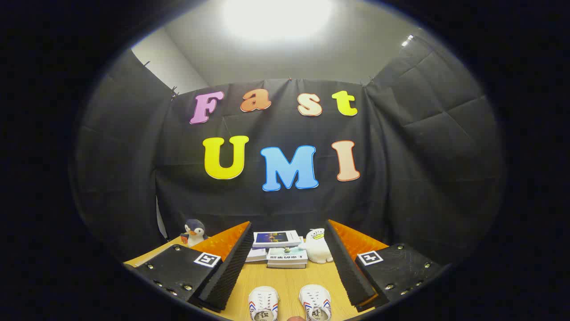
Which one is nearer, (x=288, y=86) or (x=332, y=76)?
(x=288, y=86)

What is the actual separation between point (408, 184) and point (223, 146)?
4.106 ft

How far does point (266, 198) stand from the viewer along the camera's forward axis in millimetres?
911

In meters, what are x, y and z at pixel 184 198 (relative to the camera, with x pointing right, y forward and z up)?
(-0.774, 0.853, -0.274)

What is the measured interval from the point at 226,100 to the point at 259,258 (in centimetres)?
122.4

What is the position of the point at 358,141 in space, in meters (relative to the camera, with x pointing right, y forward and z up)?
(0.499, 0.951, 0.198)

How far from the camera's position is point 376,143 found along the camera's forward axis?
0.910 metres

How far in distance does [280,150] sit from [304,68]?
1812 millimetres

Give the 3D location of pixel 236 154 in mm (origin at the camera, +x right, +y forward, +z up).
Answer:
(-352, 936, 90)

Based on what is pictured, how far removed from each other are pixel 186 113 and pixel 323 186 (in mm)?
1291

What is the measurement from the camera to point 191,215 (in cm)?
84.1

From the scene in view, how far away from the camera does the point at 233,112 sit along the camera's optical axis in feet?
3.207

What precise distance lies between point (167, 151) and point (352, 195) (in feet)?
4.802

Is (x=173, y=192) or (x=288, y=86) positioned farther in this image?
(x=288, y=86)

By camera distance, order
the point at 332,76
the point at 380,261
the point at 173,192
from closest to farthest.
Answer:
the point at 380,261 < the point at 173,192 < the point at 332,76

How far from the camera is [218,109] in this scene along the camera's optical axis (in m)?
0.974

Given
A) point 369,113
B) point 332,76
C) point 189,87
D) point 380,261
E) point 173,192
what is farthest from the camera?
point 332,76

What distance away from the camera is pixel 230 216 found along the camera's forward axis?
2.868 feet

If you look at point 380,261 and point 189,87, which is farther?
point 189,87

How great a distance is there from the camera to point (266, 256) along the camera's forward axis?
507mm

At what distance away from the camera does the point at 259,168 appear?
3.068 feet

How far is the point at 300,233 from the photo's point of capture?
88.7 cm

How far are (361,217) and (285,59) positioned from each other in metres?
2.399
